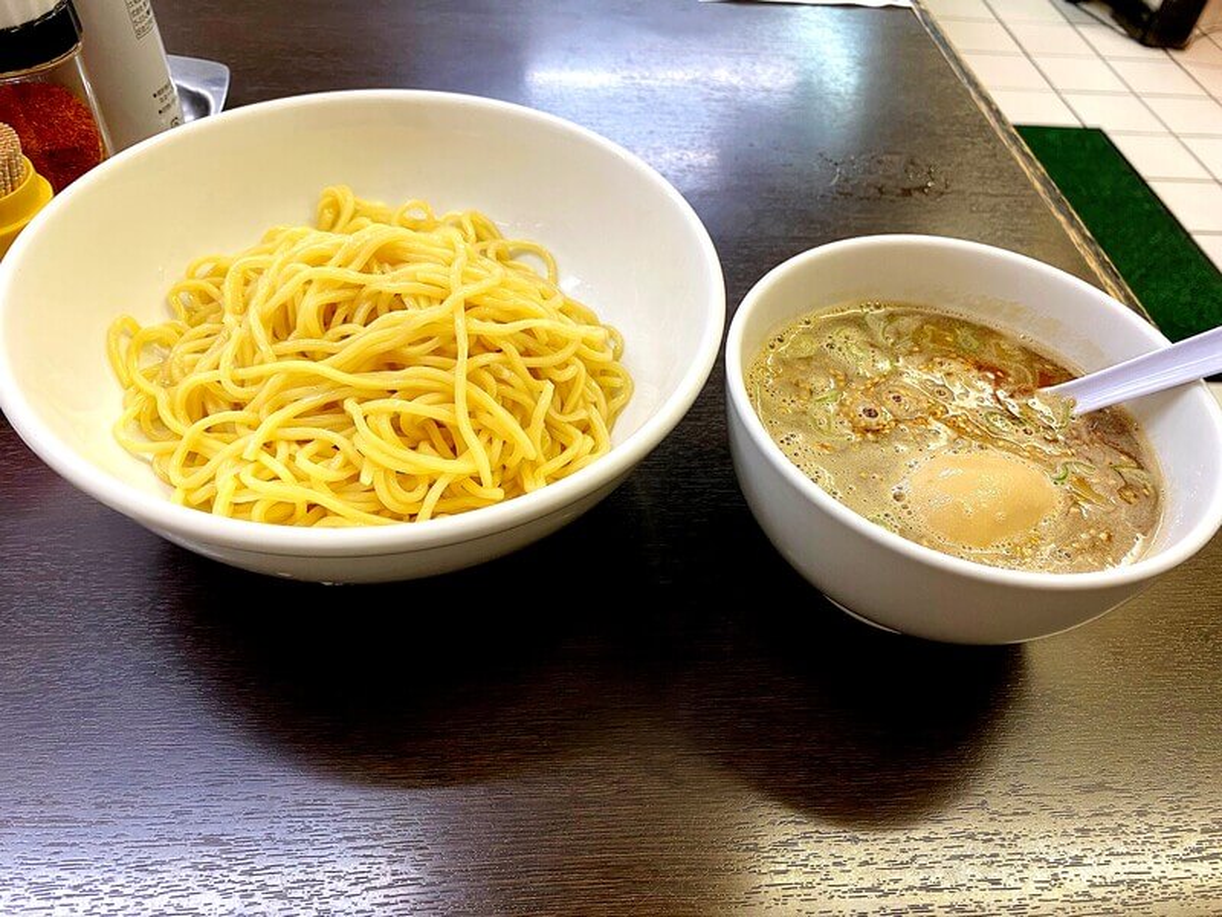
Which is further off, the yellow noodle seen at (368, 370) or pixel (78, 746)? yellow noodle seen at (368, 370)
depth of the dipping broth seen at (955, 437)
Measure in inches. 15.5
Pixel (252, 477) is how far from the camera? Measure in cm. 39.8
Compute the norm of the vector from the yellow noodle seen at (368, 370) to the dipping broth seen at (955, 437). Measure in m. 0.183
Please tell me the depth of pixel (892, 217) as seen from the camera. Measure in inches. 22.5
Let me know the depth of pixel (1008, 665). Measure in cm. 38.9
